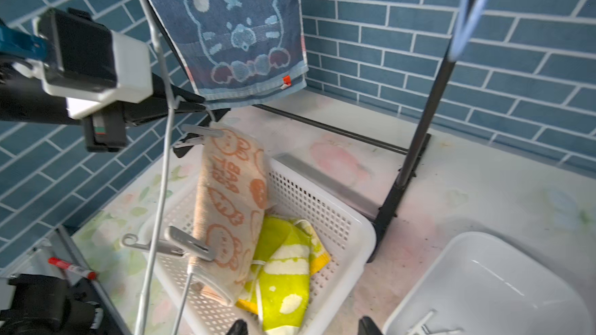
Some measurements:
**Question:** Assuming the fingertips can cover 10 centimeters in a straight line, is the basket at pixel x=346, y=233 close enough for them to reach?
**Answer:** No

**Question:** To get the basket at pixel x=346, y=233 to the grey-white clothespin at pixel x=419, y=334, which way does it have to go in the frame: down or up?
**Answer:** down

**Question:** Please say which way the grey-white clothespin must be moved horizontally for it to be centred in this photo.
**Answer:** left

